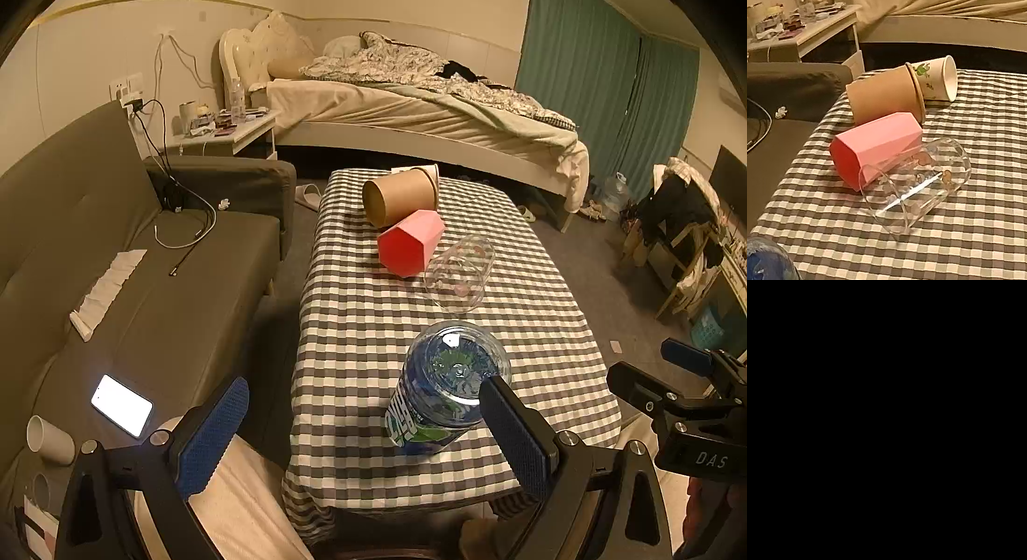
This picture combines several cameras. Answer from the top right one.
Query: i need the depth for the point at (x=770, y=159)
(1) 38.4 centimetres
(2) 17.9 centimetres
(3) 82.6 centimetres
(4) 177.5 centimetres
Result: (3) 82.6 centimetres
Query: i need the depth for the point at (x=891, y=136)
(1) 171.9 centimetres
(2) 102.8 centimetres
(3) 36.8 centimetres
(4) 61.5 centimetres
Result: (3) 36.8 centimetres
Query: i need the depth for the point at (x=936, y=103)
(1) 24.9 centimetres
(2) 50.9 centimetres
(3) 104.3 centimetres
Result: (2) 50.9 centimetres
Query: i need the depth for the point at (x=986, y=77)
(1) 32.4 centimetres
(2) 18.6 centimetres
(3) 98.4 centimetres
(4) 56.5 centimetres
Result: (4) 56.5 centimetres
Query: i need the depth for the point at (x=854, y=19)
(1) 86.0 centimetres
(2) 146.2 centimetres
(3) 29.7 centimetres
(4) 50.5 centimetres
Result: (2) 146.2 centimetres
